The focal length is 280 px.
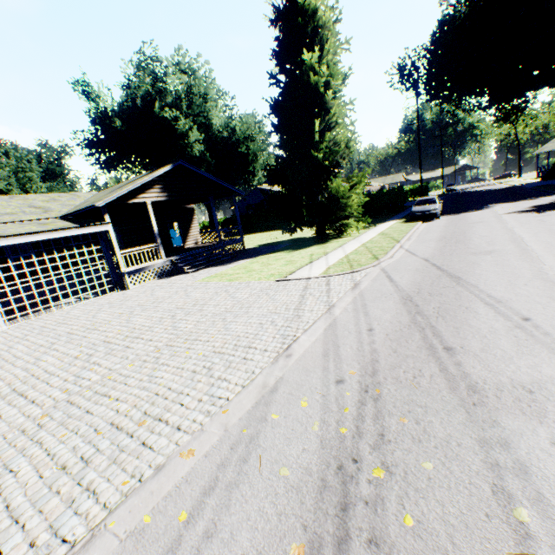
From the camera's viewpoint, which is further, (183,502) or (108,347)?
(108,347)

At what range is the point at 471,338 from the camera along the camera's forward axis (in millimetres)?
4723

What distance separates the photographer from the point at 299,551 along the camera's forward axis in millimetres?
2230

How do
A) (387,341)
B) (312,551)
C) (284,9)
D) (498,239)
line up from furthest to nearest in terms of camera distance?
1. (284,9)
2. (498,239)
3. (387,341)
4. (312,551)

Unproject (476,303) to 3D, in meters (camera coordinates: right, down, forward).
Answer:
(4.29, 0.55, 5.98)

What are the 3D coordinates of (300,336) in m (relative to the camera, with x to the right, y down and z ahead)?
(0.49, 1.26, 5.88)

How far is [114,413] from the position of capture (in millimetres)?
4363

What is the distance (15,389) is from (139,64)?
33377mm

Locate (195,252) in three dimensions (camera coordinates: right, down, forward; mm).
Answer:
(-5371, -1620, 18188)

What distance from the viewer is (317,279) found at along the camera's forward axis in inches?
391

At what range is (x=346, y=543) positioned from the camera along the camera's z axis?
2230 millimetres

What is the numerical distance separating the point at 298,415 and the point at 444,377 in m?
2.13

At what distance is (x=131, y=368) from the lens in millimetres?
5902

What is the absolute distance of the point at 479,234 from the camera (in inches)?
501

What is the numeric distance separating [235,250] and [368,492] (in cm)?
2186

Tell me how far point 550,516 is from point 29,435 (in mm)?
6328

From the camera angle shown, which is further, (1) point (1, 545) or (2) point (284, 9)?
(2) point (284, 9)

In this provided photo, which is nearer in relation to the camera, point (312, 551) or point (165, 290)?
point (312, 551)

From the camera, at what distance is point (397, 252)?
1220 centimetres

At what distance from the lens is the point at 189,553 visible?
7.72 ft

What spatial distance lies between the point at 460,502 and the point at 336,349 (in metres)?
2.86

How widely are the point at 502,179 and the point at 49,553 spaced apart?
10362 centimetres

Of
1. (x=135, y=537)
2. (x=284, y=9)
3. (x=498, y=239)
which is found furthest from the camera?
(x=284, y=9)
